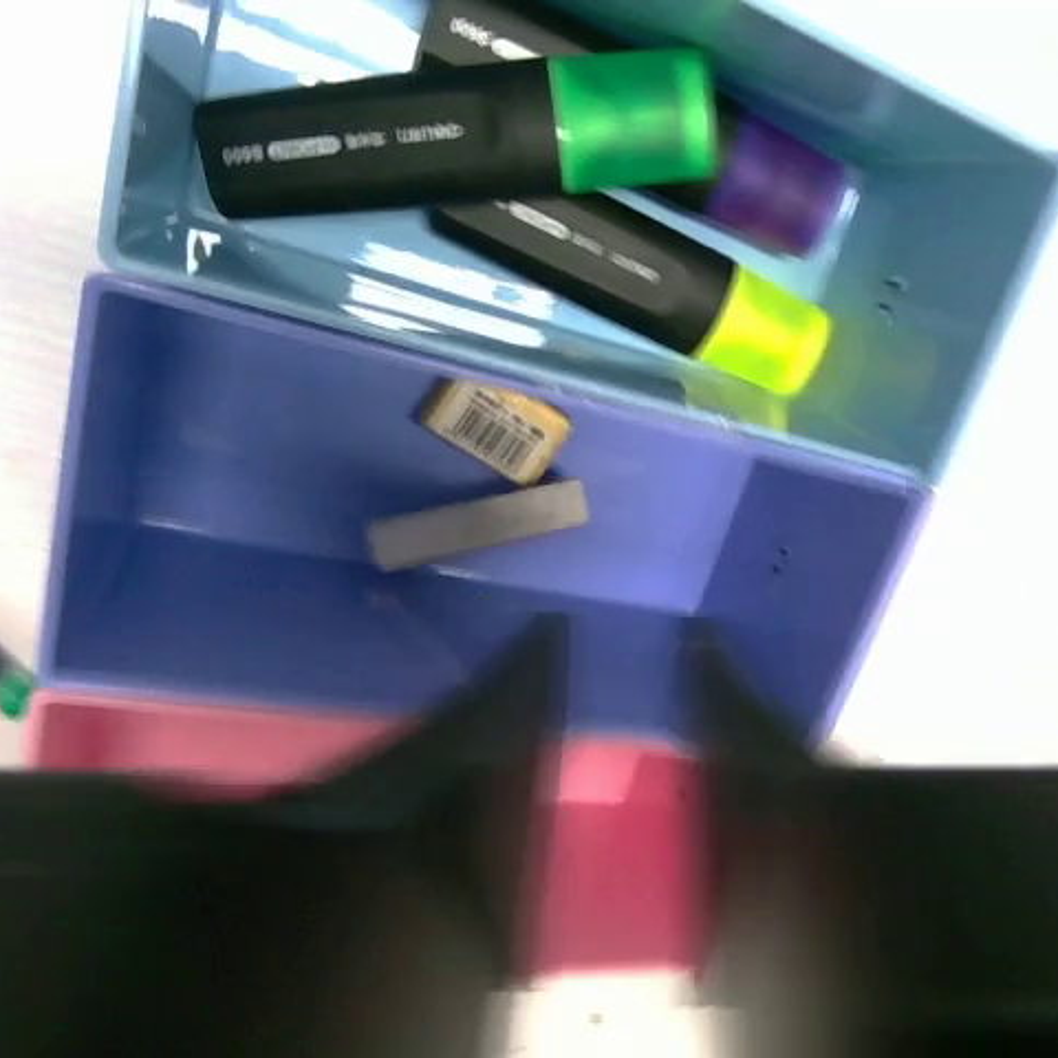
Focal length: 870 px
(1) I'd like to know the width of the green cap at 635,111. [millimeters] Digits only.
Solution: 33
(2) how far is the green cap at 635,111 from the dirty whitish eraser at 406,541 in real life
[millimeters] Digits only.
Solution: 120
